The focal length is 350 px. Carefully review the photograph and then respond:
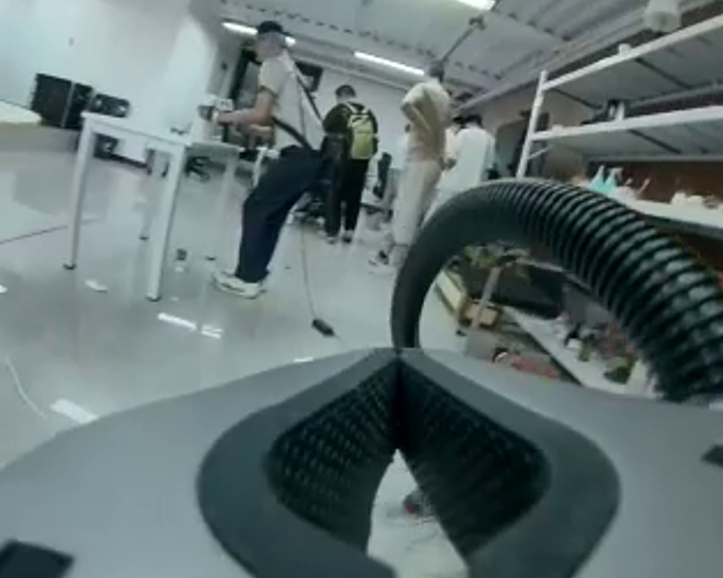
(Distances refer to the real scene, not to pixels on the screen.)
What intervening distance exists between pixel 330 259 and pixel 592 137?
235.8 cm

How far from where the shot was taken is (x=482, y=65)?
4.498 metres

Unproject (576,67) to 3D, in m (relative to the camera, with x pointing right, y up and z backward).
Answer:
(2.327, 2.233, -2.761)

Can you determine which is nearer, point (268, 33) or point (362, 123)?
point (268, 33)

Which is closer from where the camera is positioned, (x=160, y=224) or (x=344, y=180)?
(x=160, y=224)

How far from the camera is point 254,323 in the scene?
1.788m

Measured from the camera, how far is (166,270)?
2008 millimetres

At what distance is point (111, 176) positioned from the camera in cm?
372.1

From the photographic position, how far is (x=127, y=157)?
15.193ft

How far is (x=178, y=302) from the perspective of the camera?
172.4 cm

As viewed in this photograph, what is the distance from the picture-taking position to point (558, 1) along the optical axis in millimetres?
2247

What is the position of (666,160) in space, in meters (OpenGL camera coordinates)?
(2.032, 0.716, -1.701)

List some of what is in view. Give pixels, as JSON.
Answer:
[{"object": "hose", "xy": [618, 263]}]

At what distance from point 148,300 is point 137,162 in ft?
14.125

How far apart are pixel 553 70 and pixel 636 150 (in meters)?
2.048

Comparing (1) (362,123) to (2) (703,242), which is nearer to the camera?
(2) (703,242)

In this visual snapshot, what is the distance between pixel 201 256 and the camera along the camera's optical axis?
2384 millimetres

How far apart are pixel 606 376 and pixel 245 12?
6.688 m
